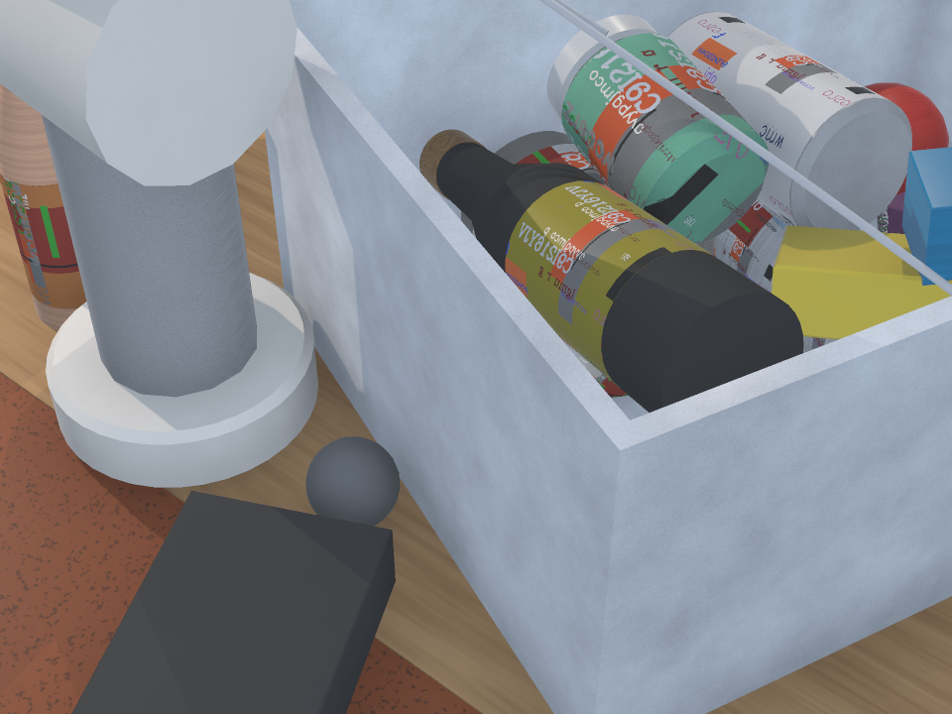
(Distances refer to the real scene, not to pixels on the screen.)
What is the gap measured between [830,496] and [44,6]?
1.047 ft

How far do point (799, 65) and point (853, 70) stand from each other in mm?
191

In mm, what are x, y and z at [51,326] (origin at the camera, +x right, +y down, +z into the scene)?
(-211, -15, 717)

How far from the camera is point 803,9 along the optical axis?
2.507ft

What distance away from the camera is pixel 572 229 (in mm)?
553

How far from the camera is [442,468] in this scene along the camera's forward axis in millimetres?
581

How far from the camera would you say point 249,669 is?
527 mm

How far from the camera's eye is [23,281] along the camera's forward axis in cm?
74.4

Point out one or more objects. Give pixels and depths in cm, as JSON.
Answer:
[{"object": "ball", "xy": [353, 481], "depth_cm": 59.4}, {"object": "can", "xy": [803, 121], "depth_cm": 61.1}]

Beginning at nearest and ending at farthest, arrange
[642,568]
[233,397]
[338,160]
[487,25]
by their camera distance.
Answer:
[642,568] < [338,160] < [233,397] < [487,25]

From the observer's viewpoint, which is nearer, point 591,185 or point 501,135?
point 591,185

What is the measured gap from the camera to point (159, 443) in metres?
0.615

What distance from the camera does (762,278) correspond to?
2.231 feet

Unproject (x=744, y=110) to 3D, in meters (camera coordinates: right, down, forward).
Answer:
(0.118, -0.108, 0.637)

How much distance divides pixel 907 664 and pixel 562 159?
10.73 inches

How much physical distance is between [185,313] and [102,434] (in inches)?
2.62

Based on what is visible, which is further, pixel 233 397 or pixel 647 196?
pixel 233 397

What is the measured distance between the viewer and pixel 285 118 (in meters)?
0.625
